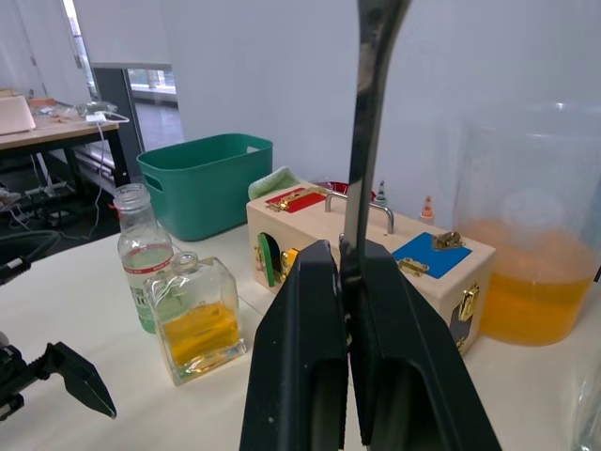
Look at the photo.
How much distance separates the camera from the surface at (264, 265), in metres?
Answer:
around 0.529 metres
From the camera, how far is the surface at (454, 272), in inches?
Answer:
around 14.2 inches
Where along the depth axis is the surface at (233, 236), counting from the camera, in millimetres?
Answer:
around 713 millimetres
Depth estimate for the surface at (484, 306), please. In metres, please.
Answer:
around 0.432 metres
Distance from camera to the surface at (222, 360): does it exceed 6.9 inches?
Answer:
yes
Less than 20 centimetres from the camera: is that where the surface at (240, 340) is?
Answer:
no
